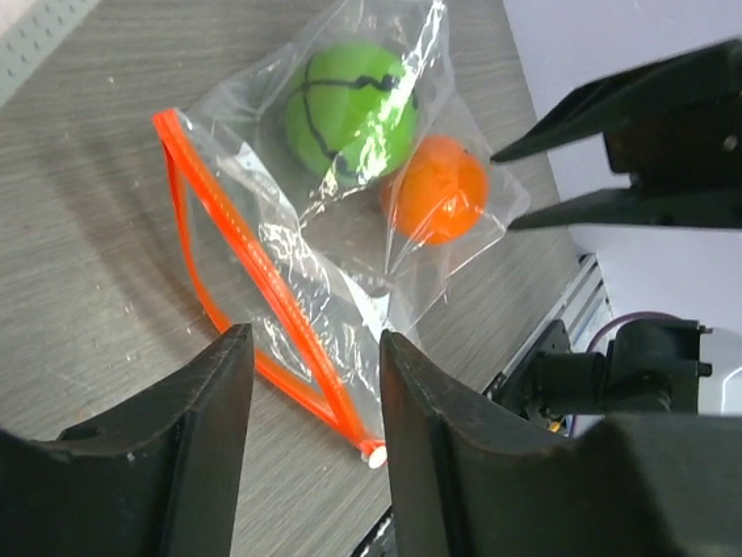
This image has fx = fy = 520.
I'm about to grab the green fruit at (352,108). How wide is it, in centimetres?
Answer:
My estimate is 8 cm.
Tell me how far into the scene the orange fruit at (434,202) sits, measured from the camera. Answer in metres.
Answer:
0.35 m from the camera.
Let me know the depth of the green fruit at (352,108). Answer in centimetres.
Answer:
I'd estimate 29 cm.
